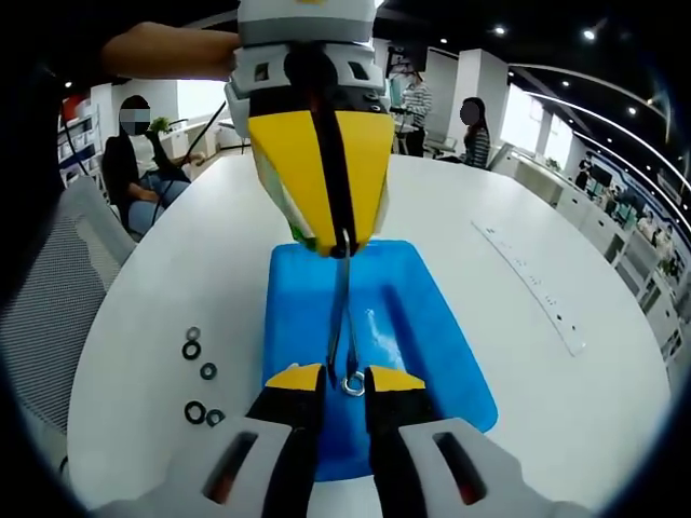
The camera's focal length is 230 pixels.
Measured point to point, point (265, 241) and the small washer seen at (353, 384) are 20.4 cm apart.
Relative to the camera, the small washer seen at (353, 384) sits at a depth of 14.8 cm.
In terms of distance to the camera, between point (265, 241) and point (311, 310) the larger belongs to point (265, 241).
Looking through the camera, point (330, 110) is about 6.8 cm away.
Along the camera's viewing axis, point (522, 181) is 211.5 cm out.
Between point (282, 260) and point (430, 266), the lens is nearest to point (282, 260).
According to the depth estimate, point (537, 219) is 45.4 cm from the camera.
